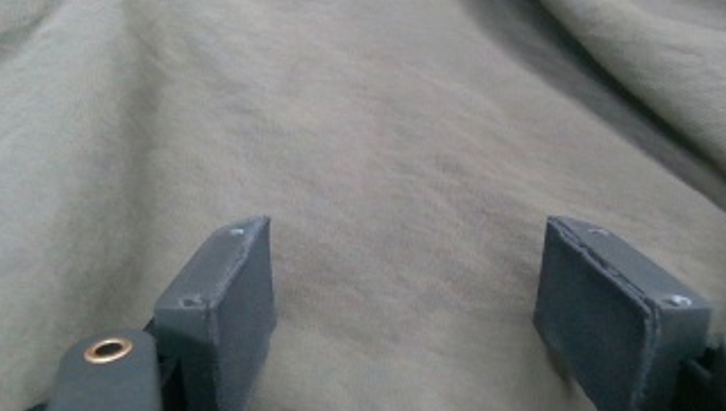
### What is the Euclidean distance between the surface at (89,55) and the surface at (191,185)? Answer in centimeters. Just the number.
5.8

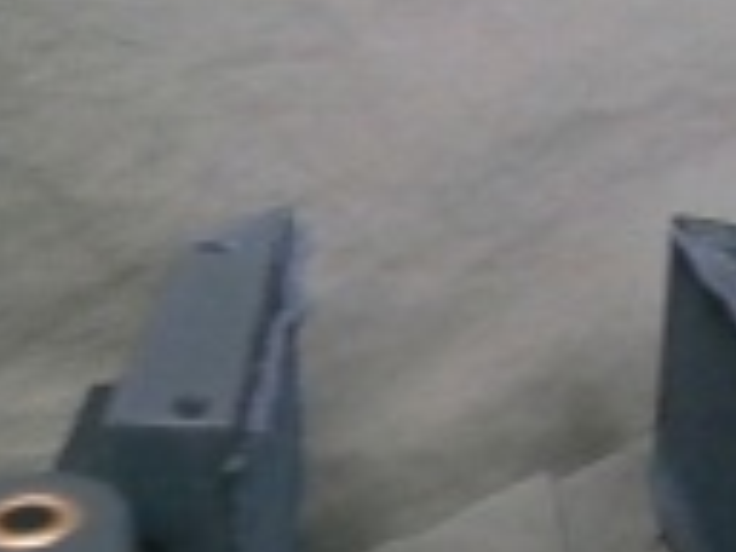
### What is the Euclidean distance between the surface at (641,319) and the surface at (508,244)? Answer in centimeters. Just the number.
1.5

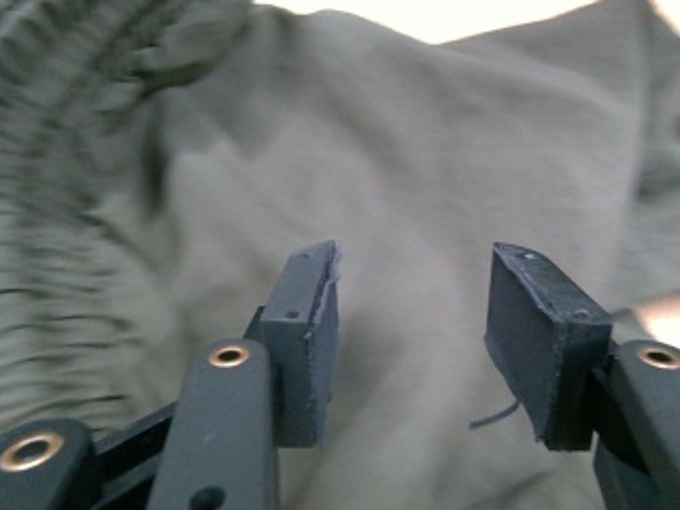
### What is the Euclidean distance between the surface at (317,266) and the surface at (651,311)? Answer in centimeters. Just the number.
16.3

